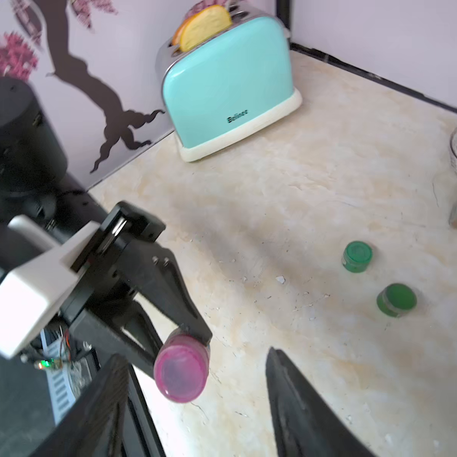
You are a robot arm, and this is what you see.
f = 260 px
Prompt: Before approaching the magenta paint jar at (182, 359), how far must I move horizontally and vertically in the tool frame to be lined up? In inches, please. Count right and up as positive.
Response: [-0.3, -2.0]

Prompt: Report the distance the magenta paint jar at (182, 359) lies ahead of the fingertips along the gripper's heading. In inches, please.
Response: 1.6

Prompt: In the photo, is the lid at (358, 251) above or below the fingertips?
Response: above

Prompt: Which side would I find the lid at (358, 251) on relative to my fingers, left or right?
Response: right

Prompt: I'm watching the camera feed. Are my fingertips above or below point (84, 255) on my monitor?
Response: below

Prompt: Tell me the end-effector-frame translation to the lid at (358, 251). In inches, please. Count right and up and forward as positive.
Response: [8.9, -4.3, 9.5]

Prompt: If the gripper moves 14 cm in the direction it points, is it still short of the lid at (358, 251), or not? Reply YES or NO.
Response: YES

